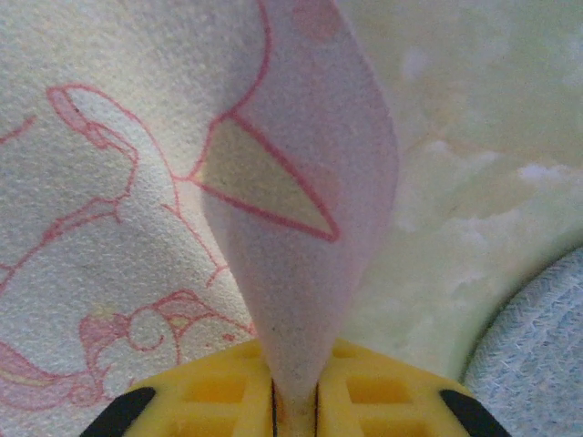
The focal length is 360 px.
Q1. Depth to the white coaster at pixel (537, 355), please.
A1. 11.7 centimetres

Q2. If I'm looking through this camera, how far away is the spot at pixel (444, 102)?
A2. 8.7 centimetres

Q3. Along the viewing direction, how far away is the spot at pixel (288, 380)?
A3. 7.1 centimetres

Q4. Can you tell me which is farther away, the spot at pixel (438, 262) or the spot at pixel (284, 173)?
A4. the spot at pixel (438, 262)

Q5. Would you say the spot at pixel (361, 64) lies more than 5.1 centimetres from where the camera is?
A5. yes

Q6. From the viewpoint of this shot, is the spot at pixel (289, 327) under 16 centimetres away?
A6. yes

